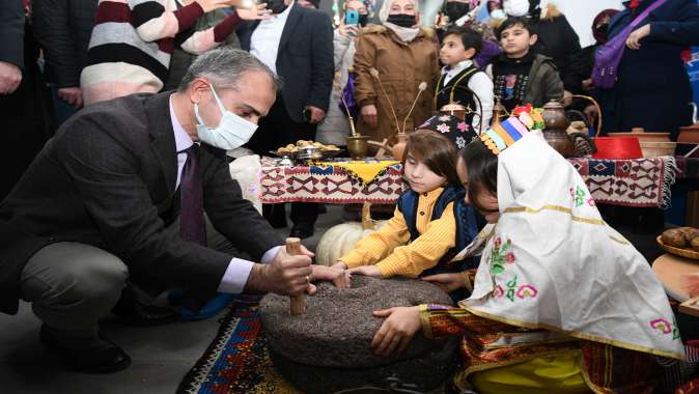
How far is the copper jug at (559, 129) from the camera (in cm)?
353.2
